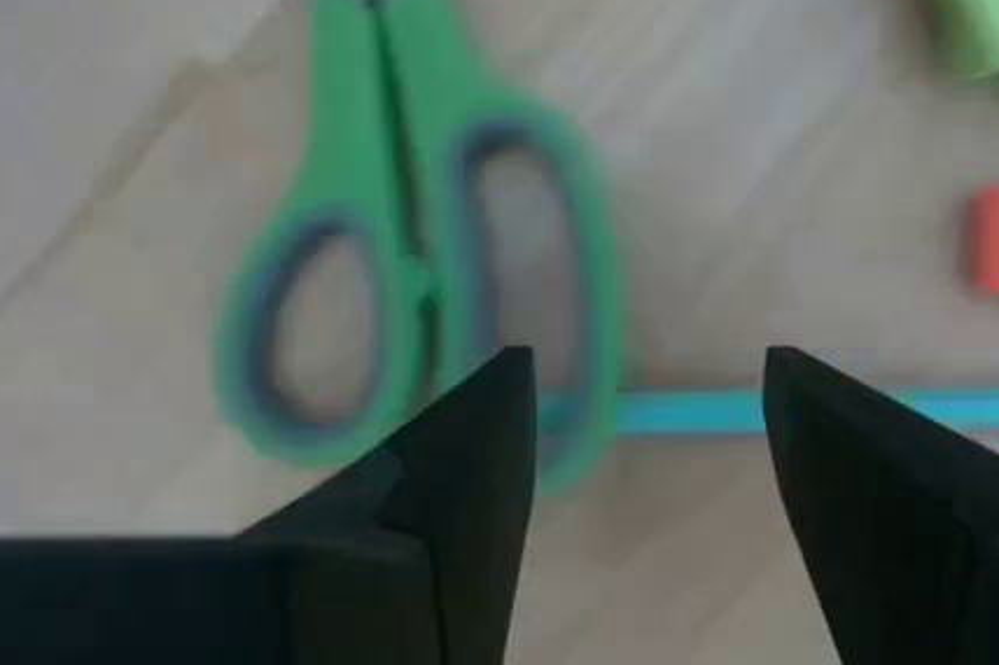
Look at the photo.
| lateral and vertical TCP move to the green scissors | left 40 millimeters / up 33 millimeters |
| fingers to the green scissors forward along the tool axis | 35 millimeters |
